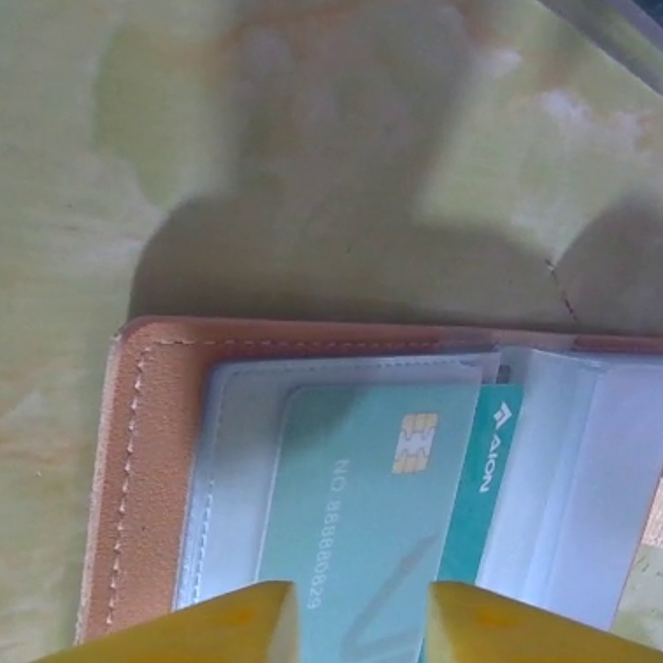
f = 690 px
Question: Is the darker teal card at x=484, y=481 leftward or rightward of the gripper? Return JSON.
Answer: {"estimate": "right"}

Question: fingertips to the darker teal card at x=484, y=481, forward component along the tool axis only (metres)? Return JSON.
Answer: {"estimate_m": 0.038}

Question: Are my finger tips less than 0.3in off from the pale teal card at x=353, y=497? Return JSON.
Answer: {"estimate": false}

